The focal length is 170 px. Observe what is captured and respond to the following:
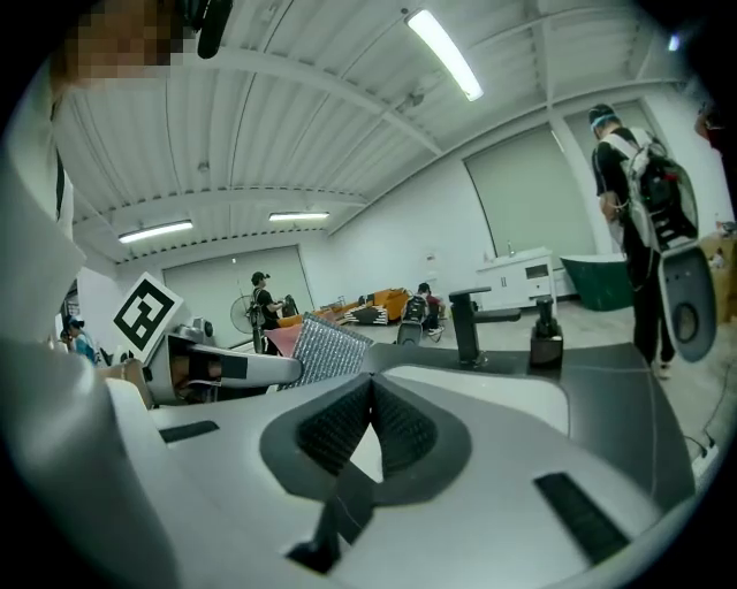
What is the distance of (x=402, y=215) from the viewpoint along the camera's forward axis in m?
3.293

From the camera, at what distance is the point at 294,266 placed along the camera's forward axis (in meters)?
4.403

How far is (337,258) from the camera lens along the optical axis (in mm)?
4983

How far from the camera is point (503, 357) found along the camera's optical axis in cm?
32.8

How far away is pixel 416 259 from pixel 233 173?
327.5cm

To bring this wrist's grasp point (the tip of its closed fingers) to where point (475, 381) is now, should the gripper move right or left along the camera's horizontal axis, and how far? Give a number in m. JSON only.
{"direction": "right", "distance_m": 0.236}

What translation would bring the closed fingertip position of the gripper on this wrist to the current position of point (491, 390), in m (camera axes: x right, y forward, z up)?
(0.253, 0.175, -0.147)

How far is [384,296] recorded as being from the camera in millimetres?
3641

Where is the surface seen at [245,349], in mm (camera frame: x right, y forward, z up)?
(-2649, 3183, -1234)

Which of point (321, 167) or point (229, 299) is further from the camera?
point (229, 299)

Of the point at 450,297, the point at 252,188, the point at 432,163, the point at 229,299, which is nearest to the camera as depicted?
the point at 450,297

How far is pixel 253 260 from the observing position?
3.732 meters

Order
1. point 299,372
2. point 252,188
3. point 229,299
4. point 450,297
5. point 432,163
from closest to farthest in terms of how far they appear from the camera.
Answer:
point 299,372
point 450,297
point 252,188
point 432,163
point 229,299

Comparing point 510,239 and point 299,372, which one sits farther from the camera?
point 510,239

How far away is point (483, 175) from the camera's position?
2155 mm

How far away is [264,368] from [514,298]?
2612 mm

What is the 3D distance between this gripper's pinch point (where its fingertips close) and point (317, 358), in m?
0.111

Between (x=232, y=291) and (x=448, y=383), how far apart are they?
4.470 m

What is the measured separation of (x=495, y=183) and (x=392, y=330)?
2973mm

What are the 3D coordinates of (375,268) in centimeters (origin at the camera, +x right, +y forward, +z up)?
(16.0, 407.5, 55.0)

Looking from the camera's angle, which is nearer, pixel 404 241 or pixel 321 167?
pixel 321 167

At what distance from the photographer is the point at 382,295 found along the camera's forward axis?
12.242 feet

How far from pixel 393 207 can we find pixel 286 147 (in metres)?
2.313

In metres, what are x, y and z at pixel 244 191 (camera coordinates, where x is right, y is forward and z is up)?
(-1.822, 2.016, 1.472)

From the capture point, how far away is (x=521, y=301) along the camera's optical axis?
1807 millimetres

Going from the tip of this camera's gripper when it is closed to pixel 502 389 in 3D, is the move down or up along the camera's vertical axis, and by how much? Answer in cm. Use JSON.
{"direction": "down", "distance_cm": 14.0}

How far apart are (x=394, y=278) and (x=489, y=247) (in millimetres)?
1983
